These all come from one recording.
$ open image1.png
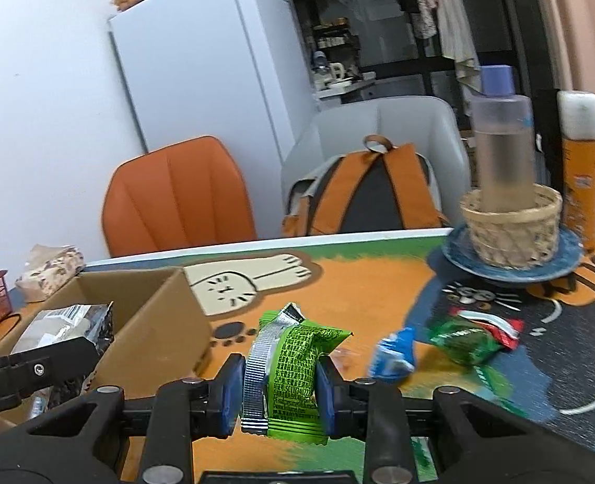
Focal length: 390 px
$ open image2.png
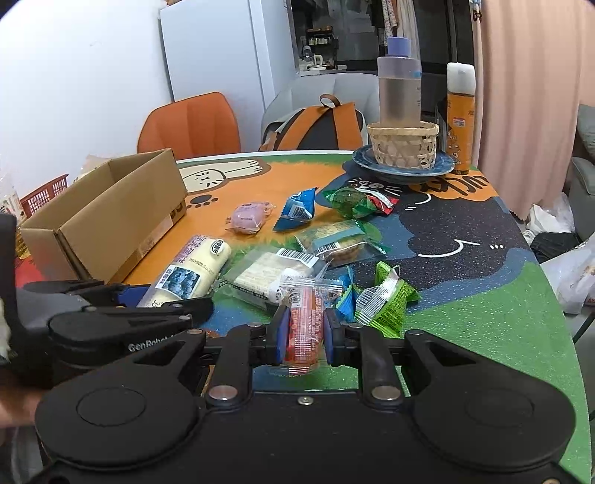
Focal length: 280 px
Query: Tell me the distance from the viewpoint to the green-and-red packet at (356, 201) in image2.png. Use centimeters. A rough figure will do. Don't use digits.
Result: thirty centimetres
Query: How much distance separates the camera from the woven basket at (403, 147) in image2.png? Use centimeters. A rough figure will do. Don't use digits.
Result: thirty-five centimetres
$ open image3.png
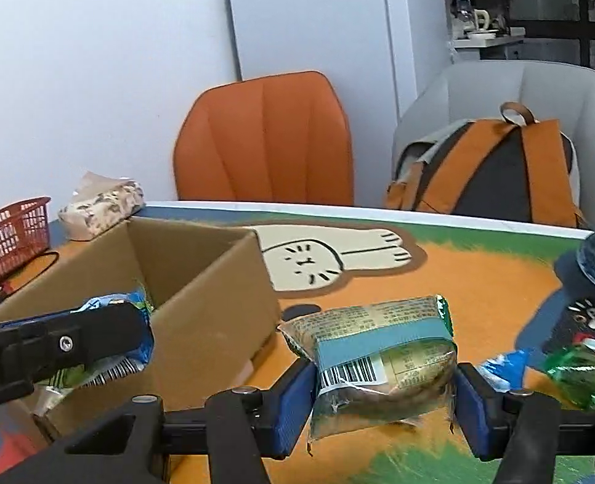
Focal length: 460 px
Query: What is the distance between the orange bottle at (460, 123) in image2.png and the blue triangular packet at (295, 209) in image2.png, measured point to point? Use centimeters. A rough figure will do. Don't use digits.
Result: thirty-one centimetres
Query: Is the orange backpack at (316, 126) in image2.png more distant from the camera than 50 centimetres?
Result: yep
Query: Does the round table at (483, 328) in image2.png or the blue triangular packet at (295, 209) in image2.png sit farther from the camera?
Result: the blue triangular packet
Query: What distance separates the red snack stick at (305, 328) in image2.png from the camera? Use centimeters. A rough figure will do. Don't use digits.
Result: thirteen centimetres
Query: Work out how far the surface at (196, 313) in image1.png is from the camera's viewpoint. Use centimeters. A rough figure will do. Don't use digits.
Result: thirty-four centimetres
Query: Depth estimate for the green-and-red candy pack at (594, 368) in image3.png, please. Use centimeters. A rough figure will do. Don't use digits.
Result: twenty-three centimetres
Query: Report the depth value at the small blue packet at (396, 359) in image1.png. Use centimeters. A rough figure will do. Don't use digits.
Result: twenty-seven centimetres
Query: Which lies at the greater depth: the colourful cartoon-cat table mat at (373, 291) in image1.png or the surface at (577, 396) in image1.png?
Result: the colourful cartoon-cat table mat at (373, 291) in image1.png
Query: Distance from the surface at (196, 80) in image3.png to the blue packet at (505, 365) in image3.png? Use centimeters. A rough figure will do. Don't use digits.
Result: one hundred nineteen centimetres
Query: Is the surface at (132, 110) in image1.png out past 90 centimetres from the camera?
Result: yep
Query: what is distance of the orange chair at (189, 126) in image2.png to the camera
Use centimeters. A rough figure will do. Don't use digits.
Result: one hundred ten centimetres
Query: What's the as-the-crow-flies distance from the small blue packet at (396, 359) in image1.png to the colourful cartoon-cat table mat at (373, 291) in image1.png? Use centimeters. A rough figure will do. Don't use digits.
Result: sixteen centimetres
